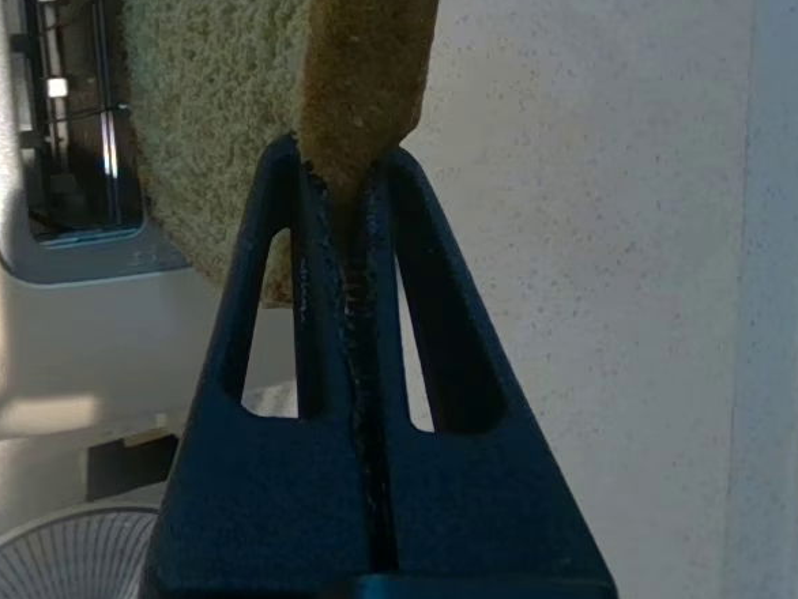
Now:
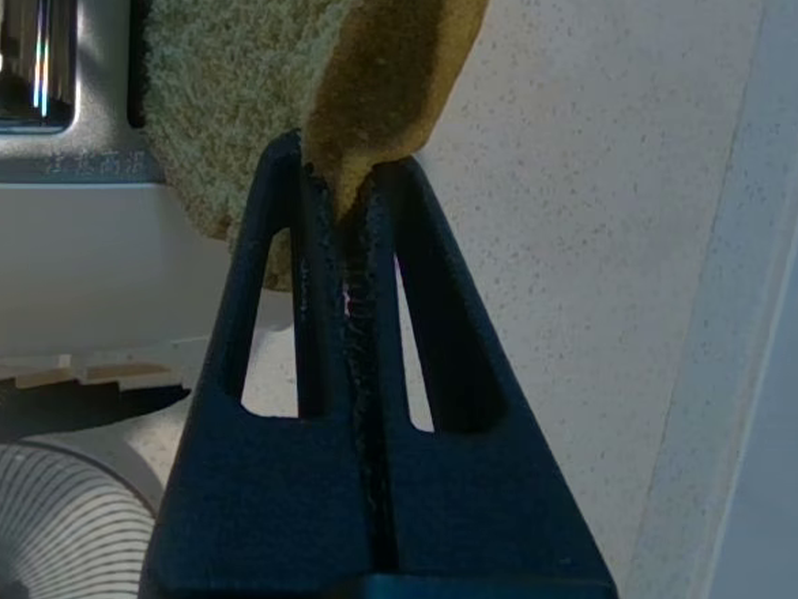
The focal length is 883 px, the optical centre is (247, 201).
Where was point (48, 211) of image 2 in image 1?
[133, 297]
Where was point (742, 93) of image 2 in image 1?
[747, 102]
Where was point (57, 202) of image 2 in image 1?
[139, 289]
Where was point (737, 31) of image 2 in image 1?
[730, 47]
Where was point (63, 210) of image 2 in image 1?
[144, 295]
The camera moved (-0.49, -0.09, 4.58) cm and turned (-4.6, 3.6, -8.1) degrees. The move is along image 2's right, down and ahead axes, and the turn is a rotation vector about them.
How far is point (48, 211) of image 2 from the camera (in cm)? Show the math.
Same point in image 1: (133, 297)
Lens distortion: small
Corrected for the turn = (133, 297) rotated by (4.6, -3.6, 8.1) degrees = (69, 206)
Parallax in x = 69 - 48 = 21 px
Pixels from centre = 69 - 247 = -178 px
Depth = (focal length * move right - pixels from centre * move ahead) / parallax = (883 * (-0.49) - (-178) * 4.58) / 21 = (-432.67 - (-815.24)) / 21 = 382.57 / 21 = 18.2 cm
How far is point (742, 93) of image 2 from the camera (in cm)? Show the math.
Same point in image 1: (747, 102)
Lens distortion: small
Corrected for the turn = (747, 102) rotated by (4.6, -3.6, 8.1) degrees = (694, 100)
Parallax in x = 694 - 742 = -48 px
Pixels from centre = 694 - 247 = 447 px
Depth = (focal length * move right - pixels from centre * move ahead) / parallax = (883 * (-0.49) - 447 * 4.58) / (-48) = (-432.67 - 2047.26) / (-48) = -2479.93 / (-48) = 51.7 cm
